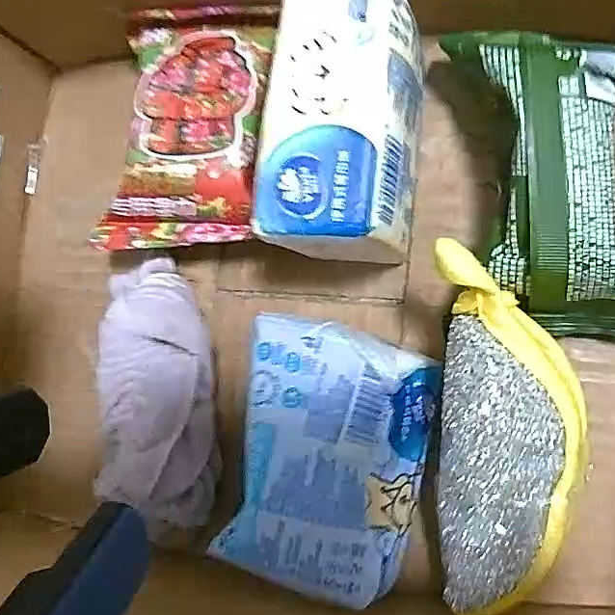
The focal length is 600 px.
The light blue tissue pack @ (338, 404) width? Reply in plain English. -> I'd put it at 2.5 inches.
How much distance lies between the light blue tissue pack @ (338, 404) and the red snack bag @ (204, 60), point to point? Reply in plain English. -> About 5.7 inches apart.
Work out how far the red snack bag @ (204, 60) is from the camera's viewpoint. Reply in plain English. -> 8.3 inches, roughly.
